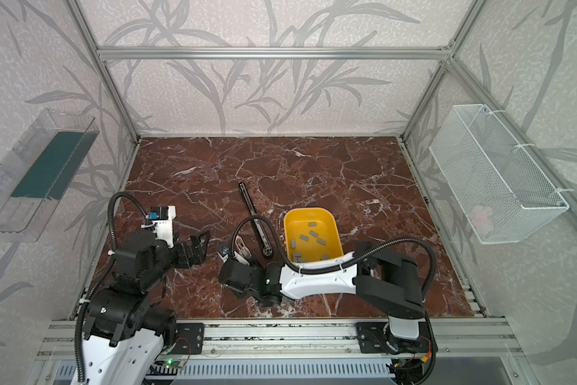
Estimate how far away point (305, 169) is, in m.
1.125
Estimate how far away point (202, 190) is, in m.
1.060
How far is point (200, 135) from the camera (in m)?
1.262
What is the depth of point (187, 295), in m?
0.826
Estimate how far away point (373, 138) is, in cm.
123.8
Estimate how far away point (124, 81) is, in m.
1.064
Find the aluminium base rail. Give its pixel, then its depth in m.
(189, 335), 0.756 m
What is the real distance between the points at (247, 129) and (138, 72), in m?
0.485
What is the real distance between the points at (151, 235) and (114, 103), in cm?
75.5
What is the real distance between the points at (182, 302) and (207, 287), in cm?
7.9
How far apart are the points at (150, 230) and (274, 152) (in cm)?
71.1
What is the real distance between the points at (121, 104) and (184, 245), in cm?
73.7
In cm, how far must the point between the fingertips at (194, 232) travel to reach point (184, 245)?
10.7
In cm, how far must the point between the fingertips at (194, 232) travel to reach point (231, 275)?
15.8
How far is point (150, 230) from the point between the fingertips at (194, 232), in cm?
18.2
